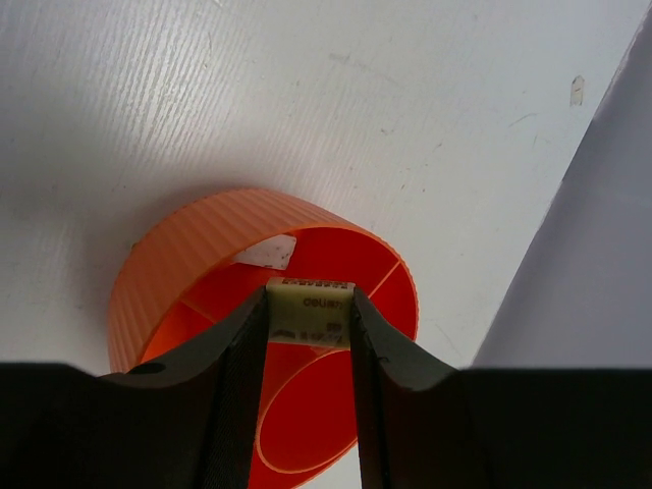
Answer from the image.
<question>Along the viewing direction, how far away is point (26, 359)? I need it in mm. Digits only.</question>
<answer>206</answer>
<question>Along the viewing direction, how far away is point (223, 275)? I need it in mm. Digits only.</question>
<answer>204</answer>
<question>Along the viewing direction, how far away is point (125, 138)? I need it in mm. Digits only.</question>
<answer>195</answer>
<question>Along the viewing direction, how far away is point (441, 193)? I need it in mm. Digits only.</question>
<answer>335</answer>
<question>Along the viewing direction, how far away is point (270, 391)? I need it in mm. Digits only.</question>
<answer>148</answer>
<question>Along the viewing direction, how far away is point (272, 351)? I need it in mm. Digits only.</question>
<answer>157</answer>
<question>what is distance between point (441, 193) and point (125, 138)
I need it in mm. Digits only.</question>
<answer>240</answer>
